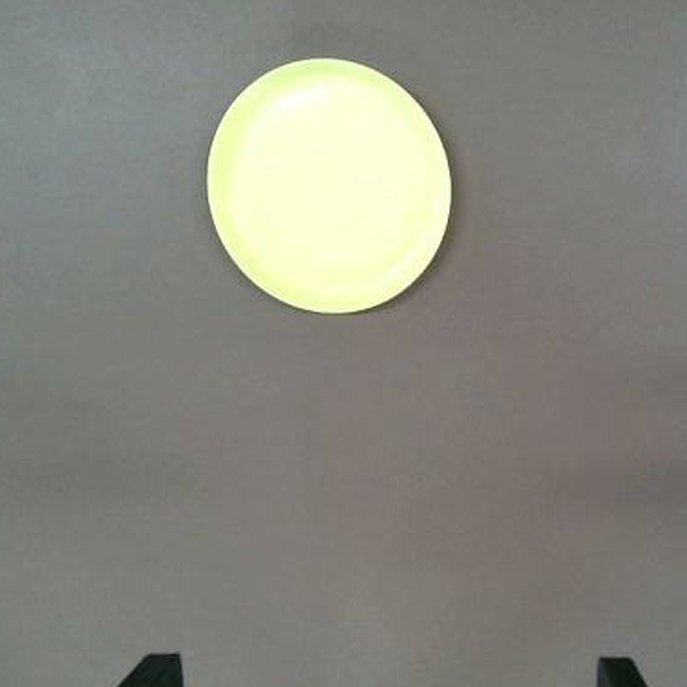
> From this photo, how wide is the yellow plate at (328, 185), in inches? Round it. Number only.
7
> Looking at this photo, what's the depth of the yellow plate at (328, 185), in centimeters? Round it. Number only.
54
